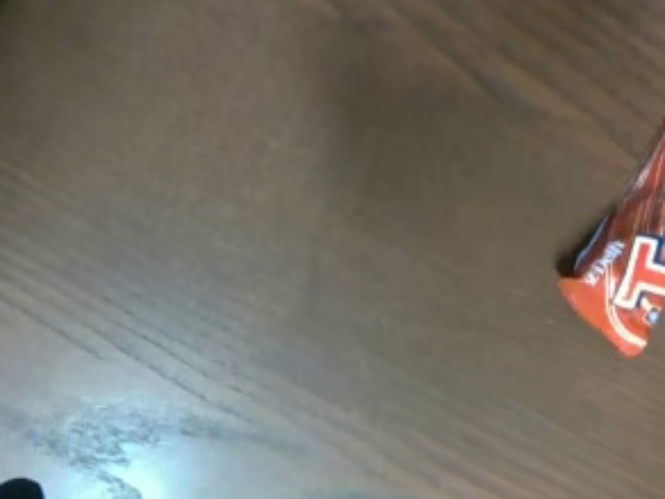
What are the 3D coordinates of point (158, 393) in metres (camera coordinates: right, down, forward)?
(-0.075, 0.063, 0.331)

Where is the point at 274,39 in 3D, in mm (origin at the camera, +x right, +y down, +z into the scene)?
(-25, -94, 337)

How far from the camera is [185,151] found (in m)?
0.334

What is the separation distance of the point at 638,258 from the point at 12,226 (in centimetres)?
27.3

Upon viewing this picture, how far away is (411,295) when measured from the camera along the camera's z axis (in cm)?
33.8

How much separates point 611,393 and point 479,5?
19.4cm

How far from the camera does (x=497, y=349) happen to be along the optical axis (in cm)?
33.9

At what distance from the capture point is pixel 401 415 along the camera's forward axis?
0.337 m

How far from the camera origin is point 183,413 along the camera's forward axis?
33.2cm

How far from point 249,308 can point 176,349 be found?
3.6 centimetres

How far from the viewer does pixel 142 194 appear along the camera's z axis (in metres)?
0.333

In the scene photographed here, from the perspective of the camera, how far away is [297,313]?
33.5cm

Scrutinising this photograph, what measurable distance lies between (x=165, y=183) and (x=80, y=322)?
0.070m

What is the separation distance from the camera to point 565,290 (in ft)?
1.087

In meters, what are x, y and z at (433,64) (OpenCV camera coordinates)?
(0.048, -0.085, 0.341)

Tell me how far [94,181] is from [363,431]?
0.532 ft

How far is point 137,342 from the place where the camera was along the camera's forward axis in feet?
1.087

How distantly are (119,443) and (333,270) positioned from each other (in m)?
0.120
